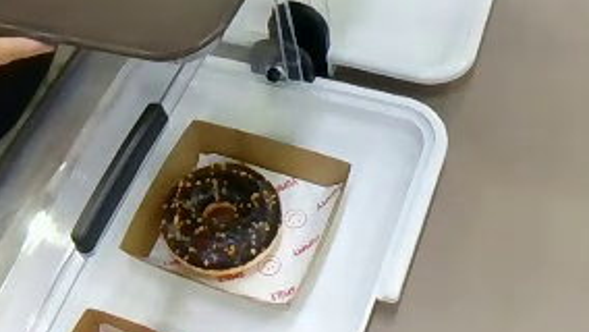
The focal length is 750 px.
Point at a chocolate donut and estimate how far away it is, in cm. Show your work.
Pixel: (222, 212)
Endpoints: (168, 246), (275, 192)
Size in the image = sqrt((275 - 168)^2 + (246 - 192)^2) = 120 px
Actual size: about 9.1 cm
Distance = focal length * actual size / size in the image = 750 * 9.1 / 120 = 56.9 cm
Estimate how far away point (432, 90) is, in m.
0.667
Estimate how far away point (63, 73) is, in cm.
65.0
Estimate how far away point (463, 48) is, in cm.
66.4
